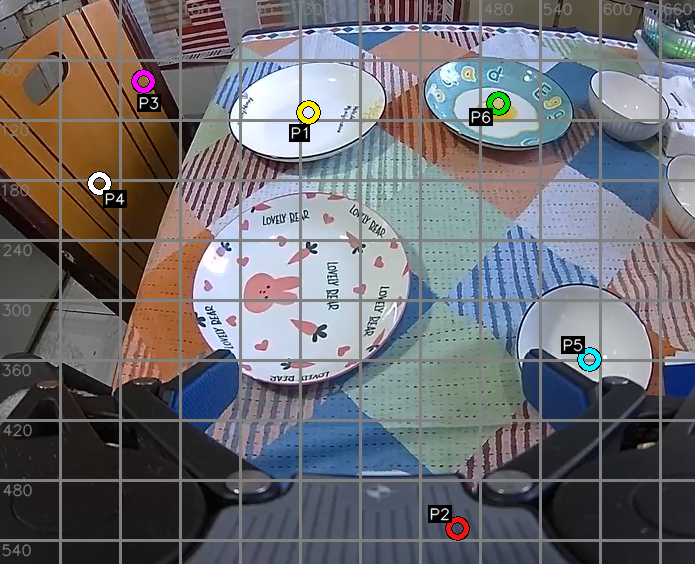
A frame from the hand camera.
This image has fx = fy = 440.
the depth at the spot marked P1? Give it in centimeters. Roughly 55.3cm.
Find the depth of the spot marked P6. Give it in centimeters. Roughly 53.3cm.
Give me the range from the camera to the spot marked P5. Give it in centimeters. Roughly 33.9cm.
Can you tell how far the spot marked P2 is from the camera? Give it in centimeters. Roughly 5.3cm.
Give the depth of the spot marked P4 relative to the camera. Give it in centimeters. Roughly 60.2cm.
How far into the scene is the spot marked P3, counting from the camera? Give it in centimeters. Roughly 65.1cm.
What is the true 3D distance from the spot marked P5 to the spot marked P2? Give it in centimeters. Roughly 34.6cm.
